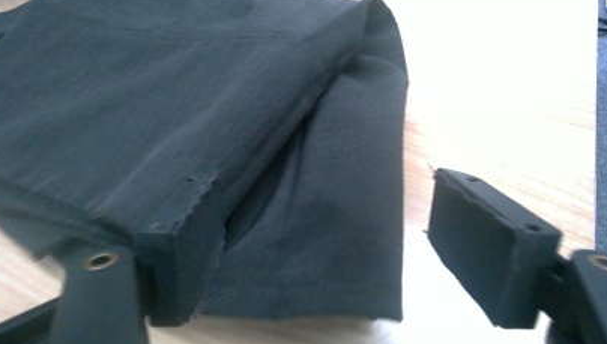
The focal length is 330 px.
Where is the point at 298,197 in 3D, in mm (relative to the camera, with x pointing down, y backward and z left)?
(10, -129, 2)

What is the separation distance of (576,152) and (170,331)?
0.252 metres

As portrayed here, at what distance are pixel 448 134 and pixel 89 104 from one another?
8.19 inches

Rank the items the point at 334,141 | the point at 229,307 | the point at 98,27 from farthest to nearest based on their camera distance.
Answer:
the point at 98,27
the point at 334,141
the point at 229,307

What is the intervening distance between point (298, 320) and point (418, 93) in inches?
6.54

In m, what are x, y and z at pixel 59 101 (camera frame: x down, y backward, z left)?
(-0.037, -0.169, 0.129)

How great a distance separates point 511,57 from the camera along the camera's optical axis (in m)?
0.242

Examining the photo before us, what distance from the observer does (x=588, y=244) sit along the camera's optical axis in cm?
17.3

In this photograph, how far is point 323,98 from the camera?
163 mm

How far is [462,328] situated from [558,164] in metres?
0.118

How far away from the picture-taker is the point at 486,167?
7.75 inches

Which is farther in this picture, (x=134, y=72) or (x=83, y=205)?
(x=134, y=72)

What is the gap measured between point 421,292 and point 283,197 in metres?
0.089

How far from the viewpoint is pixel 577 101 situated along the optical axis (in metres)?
0.220

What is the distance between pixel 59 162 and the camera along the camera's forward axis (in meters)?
0.141

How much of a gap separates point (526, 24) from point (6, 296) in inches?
15.42

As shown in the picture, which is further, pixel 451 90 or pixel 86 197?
pixel 451 90

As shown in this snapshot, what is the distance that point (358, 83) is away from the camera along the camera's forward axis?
0.170 meters

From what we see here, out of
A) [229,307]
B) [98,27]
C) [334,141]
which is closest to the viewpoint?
[229,307]

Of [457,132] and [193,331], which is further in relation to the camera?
[457,132]

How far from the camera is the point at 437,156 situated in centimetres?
20.2

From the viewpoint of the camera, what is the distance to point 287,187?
0.445 ft

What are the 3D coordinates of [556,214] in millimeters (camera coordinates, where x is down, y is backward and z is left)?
(23, -181, -140)
